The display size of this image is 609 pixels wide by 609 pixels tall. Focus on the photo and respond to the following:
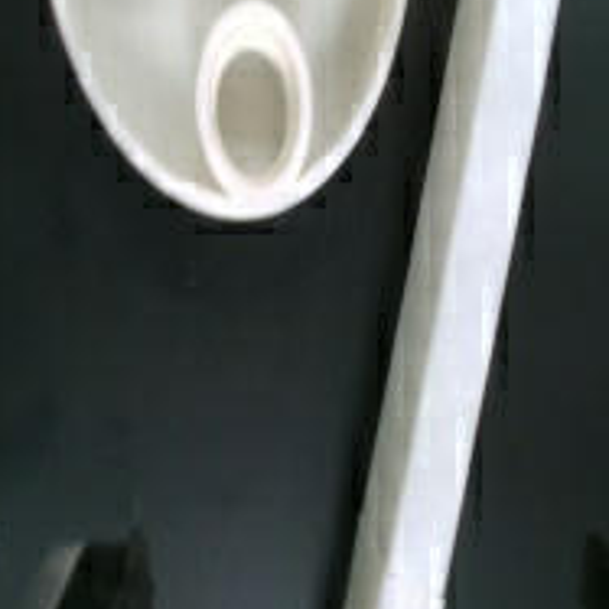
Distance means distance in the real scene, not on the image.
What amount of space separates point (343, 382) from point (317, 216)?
1.40 inches

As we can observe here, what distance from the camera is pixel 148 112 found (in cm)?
15.1

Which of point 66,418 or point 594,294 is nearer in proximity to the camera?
point 66,418

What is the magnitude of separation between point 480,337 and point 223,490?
9.3cm

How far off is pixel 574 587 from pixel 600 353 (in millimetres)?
57

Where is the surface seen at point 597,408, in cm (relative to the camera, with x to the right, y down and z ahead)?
(12.0, 2.4, 20.6)

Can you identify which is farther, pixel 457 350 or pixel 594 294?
pixel 594 294

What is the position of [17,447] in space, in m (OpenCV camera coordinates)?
(-0.092, 0.026, 0.171)

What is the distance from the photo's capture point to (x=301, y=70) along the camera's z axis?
14.9cm

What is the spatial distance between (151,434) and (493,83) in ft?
0.42

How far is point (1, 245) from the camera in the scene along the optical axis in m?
0.17

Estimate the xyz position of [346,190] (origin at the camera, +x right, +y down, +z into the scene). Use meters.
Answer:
(0.015, -0.023, 0.183)

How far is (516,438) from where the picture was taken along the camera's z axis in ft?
0.66

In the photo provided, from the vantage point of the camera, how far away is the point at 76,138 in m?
0.17

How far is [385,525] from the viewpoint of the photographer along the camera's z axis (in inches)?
6.67

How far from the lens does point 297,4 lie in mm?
165

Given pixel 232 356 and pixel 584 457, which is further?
pixel 584 457

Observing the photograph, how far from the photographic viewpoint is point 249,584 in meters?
0.19

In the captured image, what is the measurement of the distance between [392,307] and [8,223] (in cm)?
12.7

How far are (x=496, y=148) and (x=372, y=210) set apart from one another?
45mm

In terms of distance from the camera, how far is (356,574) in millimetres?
187
